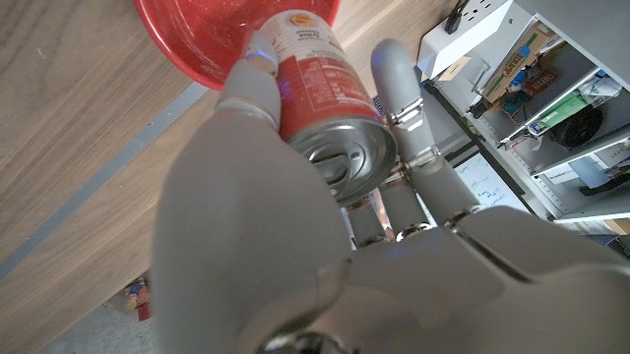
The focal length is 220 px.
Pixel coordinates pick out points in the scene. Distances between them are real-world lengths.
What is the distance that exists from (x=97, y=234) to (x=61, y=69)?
29.6 cm

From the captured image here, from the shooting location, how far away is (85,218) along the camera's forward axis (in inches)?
13.07

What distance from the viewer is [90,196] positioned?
0.304 m

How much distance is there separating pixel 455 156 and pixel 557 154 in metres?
0.622

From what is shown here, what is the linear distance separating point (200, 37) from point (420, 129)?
0.196m

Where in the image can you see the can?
(320, 84)

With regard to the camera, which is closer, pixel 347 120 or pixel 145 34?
pixel 347 120

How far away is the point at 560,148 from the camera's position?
1525 millimetres

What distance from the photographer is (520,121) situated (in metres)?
1.693

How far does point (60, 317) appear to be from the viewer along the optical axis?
550 millimetres

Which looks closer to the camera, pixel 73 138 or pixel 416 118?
pixel 416 118

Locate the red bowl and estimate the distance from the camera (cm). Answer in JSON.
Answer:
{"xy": [197, 44], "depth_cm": 18.6}

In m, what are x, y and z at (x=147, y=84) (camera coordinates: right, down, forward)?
(-0.178, -0.101, 0.229)

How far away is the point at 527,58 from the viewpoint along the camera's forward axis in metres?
1.152

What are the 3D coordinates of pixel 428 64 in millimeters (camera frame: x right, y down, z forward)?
(215, -217, 416)

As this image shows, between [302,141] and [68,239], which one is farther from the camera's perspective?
[68,239]

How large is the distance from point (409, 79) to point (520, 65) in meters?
1.641

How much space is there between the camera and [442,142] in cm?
186.2

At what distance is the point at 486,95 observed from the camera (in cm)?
149.6
